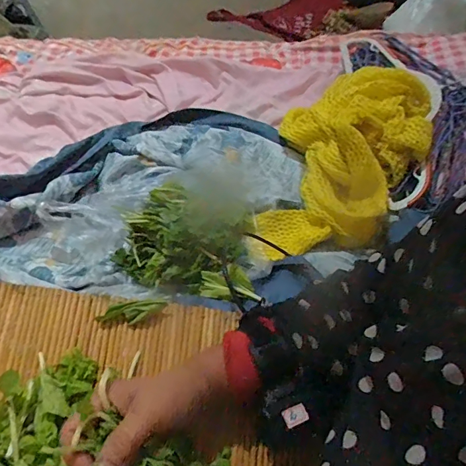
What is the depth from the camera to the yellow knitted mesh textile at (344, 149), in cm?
64.2
